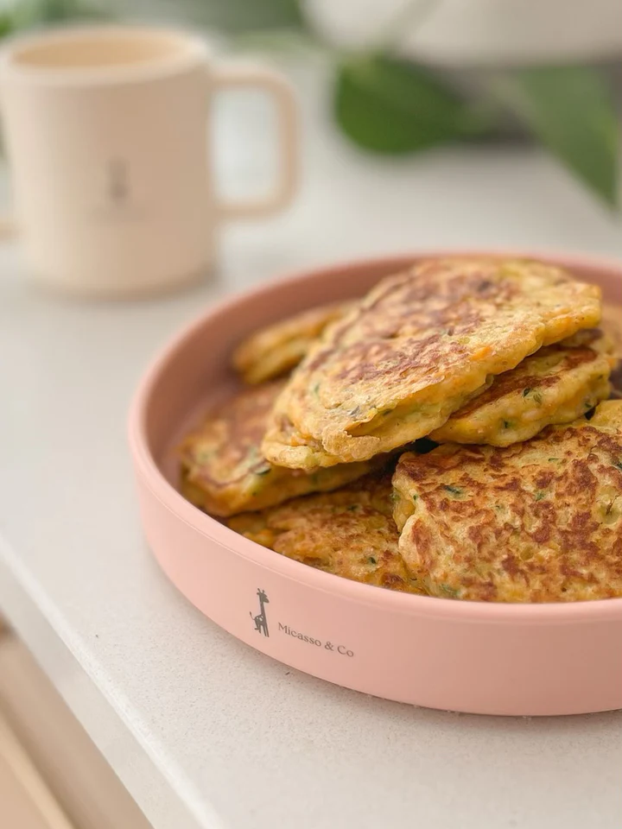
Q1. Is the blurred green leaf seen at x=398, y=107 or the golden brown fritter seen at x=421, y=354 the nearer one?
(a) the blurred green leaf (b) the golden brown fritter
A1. b

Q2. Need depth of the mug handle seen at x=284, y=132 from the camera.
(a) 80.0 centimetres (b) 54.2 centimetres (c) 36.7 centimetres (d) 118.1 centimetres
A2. b

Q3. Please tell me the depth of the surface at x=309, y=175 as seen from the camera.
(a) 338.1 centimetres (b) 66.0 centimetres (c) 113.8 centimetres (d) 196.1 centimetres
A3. b

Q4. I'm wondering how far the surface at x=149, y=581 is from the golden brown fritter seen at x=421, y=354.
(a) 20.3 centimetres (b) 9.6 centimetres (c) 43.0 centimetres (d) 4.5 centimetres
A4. b

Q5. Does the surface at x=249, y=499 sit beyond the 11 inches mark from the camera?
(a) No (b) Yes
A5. b

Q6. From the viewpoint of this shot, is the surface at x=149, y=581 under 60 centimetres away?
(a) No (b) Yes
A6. b

